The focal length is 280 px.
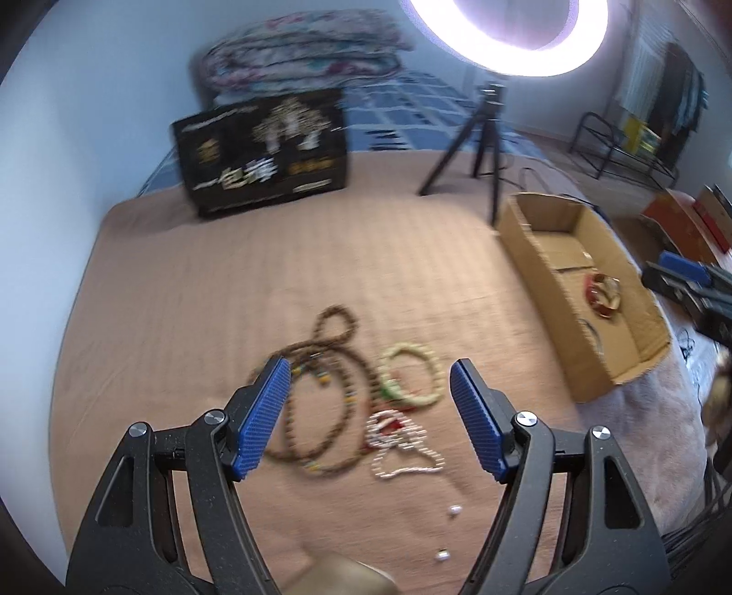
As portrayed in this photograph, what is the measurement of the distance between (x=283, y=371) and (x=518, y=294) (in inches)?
11.23

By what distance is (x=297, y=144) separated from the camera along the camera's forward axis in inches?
12.94

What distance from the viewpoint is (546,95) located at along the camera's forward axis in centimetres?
127.4

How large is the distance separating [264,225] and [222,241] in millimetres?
61

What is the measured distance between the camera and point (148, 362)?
22.6 cm

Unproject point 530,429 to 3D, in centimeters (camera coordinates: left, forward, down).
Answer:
(-5.0, 6.8, 4.3)

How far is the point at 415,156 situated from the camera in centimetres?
47.0

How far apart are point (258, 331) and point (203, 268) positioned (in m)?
0.12

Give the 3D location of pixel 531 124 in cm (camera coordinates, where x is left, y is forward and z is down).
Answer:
(-114.0, 147.2, -114.3)

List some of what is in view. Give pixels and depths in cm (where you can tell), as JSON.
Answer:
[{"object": "bed", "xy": [229, 284], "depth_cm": 29.1}, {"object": "printed bag", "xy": [261, 151], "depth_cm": 31.7}, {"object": "tripod", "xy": [486, 139]}, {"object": "bracelet", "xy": [414, 376]}, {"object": "cardboard box", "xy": [540, 275], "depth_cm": 25.9}]

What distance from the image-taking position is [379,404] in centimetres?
22.3

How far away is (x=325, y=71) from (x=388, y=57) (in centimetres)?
23.3

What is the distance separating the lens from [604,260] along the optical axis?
11.90 inches

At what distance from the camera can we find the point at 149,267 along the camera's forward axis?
29.9 cm

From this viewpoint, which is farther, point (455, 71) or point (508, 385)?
point (455, 71)

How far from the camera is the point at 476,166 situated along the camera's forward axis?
42.2 centimetres

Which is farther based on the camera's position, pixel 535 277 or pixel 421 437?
pixel 535 277

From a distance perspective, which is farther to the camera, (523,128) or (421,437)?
(523,128)
